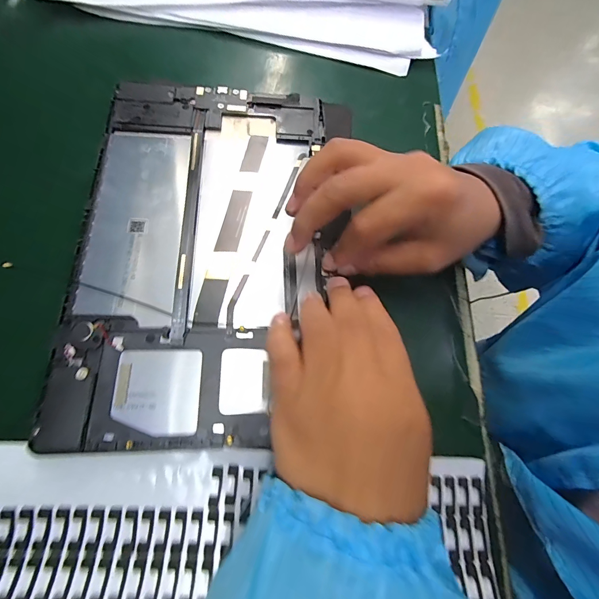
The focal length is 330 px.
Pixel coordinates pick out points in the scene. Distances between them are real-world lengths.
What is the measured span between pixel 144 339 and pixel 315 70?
0.278 meters

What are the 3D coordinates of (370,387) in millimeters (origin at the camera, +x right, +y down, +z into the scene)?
(28, 35, 133)

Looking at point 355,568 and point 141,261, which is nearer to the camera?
point 355,568

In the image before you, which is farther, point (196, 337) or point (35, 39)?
point (35, 39)

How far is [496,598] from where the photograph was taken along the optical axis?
0.168 metres

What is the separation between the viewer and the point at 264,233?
0.207 meters

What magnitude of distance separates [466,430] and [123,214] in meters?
0.246

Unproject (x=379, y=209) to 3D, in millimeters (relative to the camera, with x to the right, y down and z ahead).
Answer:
(39, -44, 163)

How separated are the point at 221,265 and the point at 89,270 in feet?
0.237

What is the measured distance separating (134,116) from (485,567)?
34.2 centimetres

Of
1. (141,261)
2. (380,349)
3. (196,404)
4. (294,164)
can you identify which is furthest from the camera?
(294,164)

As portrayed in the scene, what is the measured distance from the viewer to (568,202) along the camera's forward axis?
0.203m

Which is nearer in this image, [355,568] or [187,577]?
[355,568]

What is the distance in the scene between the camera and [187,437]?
0.529 feet

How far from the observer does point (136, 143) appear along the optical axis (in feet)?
0.722

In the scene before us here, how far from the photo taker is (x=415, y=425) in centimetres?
12.8

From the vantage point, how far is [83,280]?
183 mm

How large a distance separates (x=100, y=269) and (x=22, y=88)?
0.207m

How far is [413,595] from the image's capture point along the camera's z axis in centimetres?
11.0

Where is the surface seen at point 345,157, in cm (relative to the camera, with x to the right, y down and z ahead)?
(2.4, -7.4, 17.2)

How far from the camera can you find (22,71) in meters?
0.269

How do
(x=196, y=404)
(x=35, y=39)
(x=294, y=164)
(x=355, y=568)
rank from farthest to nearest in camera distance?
(x=35, y=39)
(x=294, y=164)
(x=196, y=404)
(x=355, y=568)

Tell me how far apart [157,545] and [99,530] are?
0.029 m
